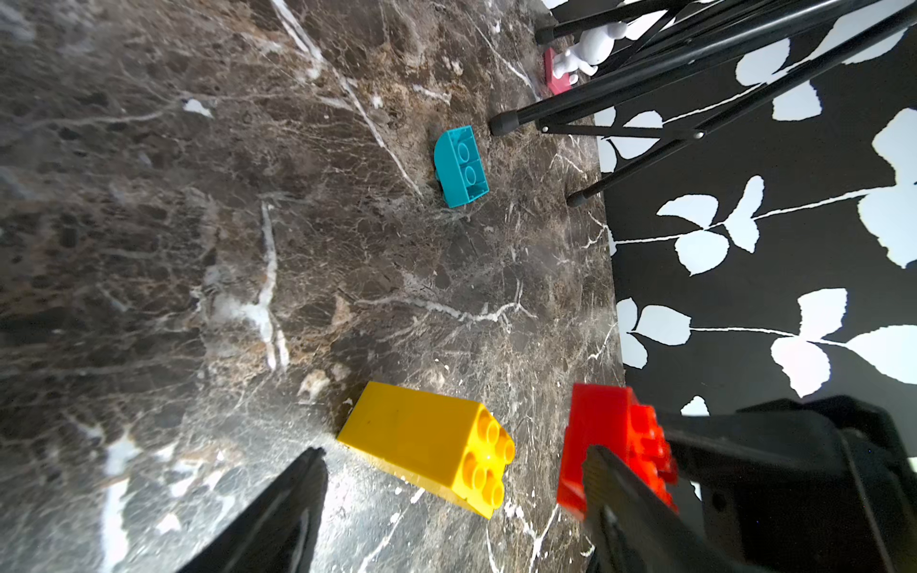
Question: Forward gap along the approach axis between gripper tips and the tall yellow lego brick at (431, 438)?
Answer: ~28 millimeters

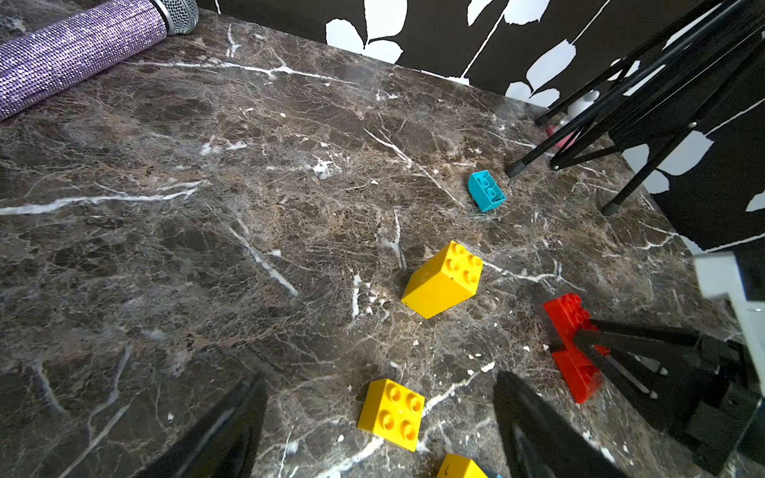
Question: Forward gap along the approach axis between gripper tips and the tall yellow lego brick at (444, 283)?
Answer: ~108 millimeters

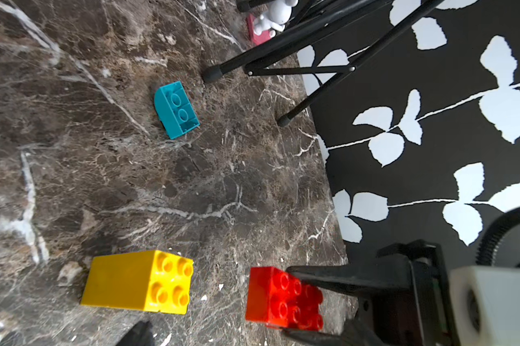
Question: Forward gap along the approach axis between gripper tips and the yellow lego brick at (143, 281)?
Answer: ~55 millimeters

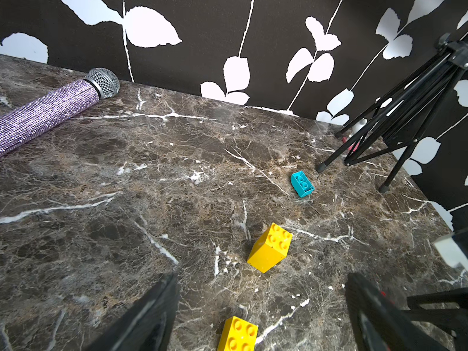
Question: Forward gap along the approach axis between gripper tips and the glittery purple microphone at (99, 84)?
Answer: ~319 millimeters

